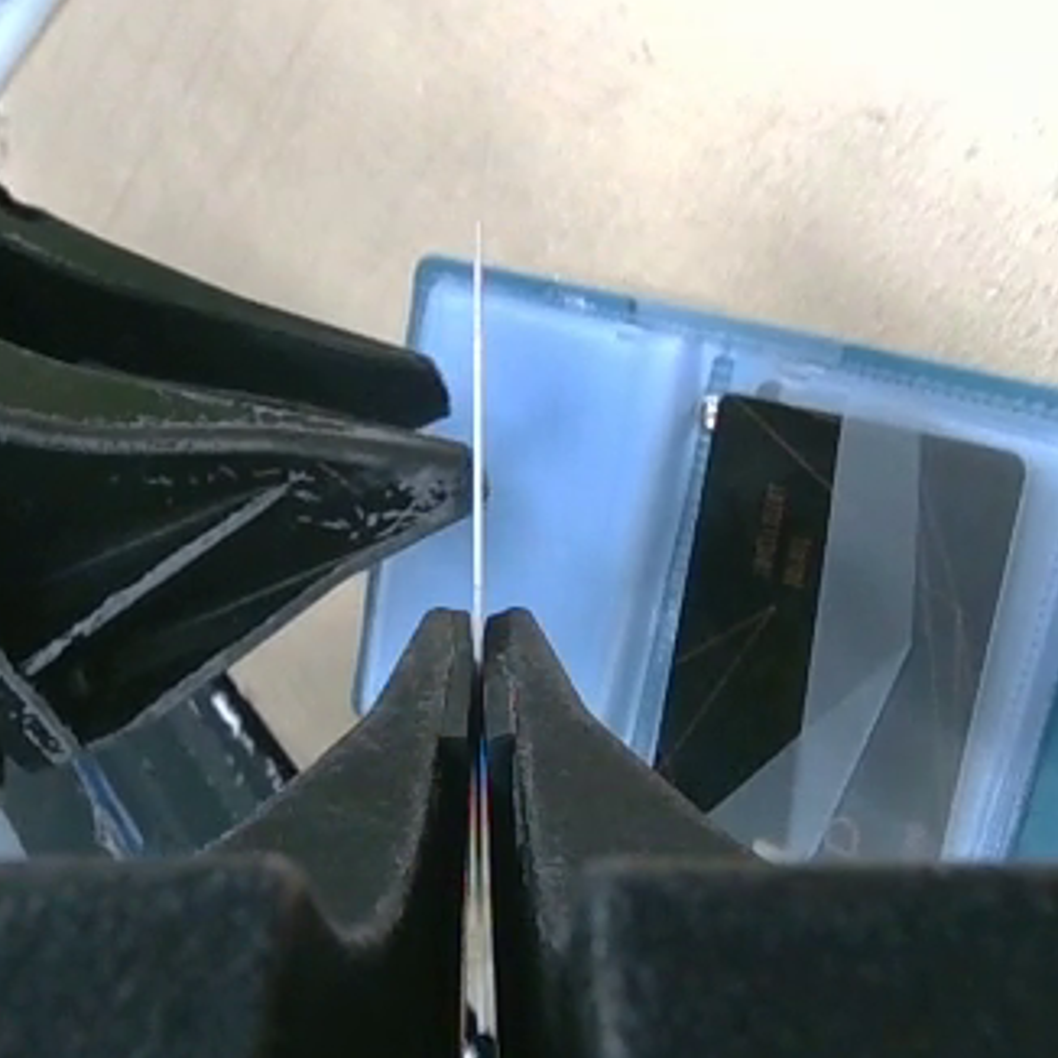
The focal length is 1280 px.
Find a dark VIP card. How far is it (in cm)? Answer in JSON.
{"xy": [767, 494], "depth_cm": 20.5}
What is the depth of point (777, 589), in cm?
20.3
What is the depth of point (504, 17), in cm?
25.7
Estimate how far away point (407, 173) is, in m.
0.280
